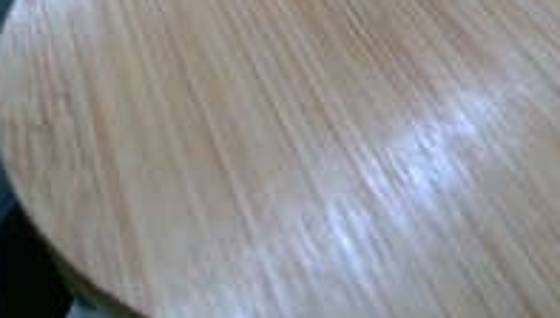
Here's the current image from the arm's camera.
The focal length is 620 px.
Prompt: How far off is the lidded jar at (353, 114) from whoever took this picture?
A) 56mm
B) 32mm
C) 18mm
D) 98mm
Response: A)

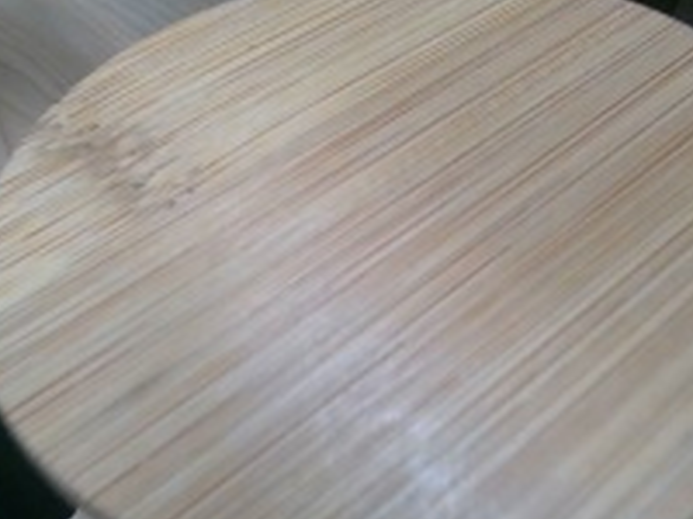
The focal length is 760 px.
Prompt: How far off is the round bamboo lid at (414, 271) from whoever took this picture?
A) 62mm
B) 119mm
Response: A)

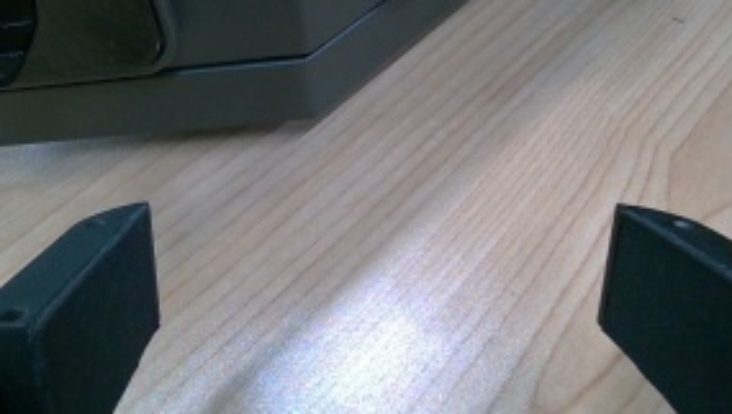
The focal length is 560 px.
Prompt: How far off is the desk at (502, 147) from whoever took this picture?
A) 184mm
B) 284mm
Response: A)

